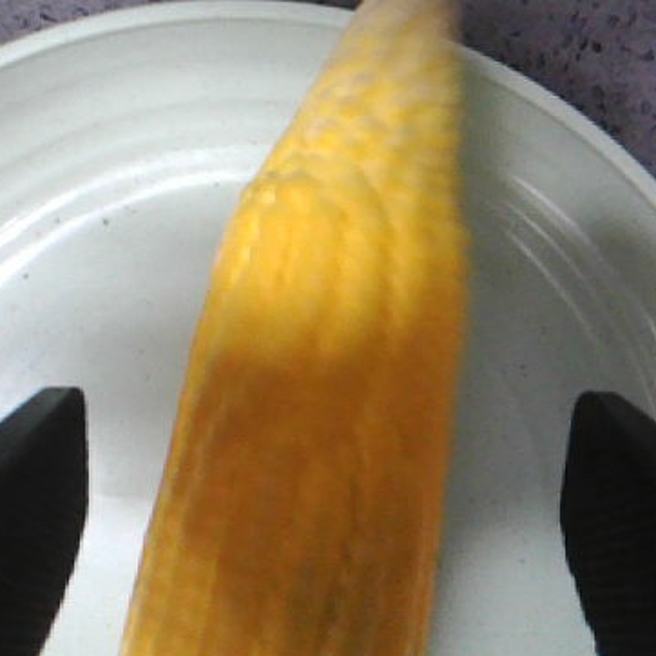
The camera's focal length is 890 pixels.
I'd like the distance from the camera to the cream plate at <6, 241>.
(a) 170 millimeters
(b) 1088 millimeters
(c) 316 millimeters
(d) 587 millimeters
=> (a)
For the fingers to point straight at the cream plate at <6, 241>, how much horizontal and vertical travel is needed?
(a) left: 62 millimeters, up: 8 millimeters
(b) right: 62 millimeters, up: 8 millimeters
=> (a)
